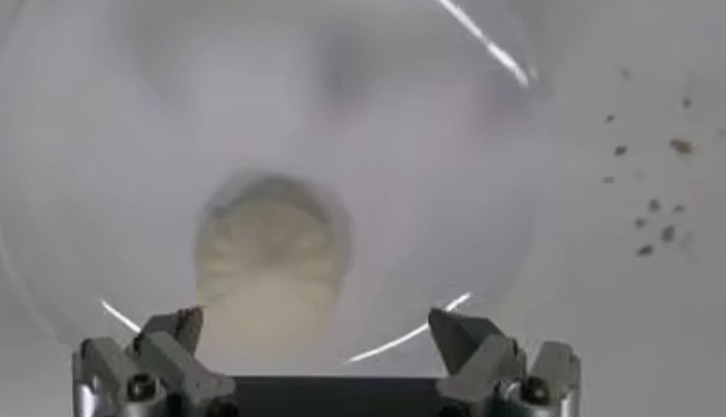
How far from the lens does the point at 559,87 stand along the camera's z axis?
390 millimetres

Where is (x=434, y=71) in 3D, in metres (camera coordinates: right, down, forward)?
(0.042, -0.083, 0.364)

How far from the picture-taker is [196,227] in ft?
1.111

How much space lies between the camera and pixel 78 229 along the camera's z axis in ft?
1.034

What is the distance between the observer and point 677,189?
1.339 ft

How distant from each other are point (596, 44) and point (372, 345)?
0.780ft

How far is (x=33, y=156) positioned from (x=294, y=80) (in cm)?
15.4

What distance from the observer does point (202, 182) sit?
0.339 m

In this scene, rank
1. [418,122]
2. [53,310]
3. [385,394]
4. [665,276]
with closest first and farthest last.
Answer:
[385,394], [53,310], [418,122], [665,276]

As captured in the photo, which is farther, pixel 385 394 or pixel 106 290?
pixel 106 290

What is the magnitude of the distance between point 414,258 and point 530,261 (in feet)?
0.248

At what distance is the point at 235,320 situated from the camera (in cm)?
32.6

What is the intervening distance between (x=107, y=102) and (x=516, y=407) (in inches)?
10.64

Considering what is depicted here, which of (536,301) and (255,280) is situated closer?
(255,280)

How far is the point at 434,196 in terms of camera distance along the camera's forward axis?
0.368 m

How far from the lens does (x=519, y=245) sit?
0.373 m

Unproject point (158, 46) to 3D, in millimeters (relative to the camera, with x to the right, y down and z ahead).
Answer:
(-119, -95, 331)

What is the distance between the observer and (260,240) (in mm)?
328

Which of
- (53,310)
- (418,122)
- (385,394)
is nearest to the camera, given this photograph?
(385,394)

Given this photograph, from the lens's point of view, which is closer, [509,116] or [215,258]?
[215,258]

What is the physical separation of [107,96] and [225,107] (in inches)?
2.67

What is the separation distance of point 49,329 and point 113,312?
0.111 ft

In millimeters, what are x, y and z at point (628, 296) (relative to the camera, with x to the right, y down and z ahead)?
(167, 55, 402)
